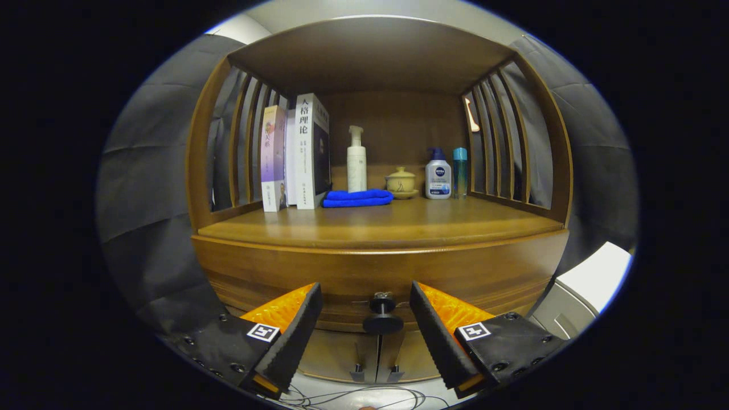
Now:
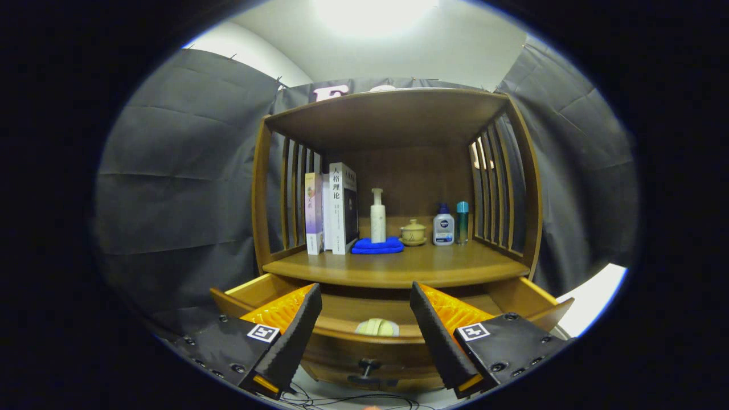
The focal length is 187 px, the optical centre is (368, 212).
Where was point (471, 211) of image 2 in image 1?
[468, 161]
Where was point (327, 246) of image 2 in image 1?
[290, 200]
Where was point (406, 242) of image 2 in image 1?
[393, 192]
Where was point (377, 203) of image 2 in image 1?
[356, 144]
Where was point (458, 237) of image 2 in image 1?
[456, 190]
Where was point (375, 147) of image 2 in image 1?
[353, 88]
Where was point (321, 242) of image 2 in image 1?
[282, 194]
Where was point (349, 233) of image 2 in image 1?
[320, 183]
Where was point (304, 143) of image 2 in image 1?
[268, 83]
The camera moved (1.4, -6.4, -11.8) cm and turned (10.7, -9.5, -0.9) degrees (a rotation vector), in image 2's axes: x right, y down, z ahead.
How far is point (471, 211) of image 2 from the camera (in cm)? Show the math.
In image 1: (468, 161)
Lens distortion: too large to triangulate
Depth ≈ 55.7 cm
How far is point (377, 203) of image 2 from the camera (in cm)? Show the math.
In image 1: (356, 144)
Lens distortion: too large to triangulate
Depth ≈ 53.0 cm
